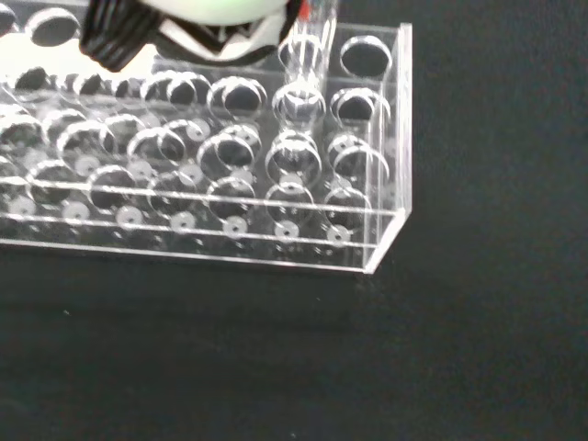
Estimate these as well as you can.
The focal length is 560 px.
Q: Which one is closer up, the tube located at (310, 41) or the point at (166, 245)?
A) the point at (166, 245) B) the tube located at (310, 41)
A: B) the tube located at (310, 41)
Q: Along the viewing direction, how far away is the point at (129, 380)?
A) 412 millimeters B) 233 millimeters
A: B) 233 millimeters
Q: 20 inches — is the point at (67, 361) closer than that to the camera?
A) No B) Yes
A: B) Yes
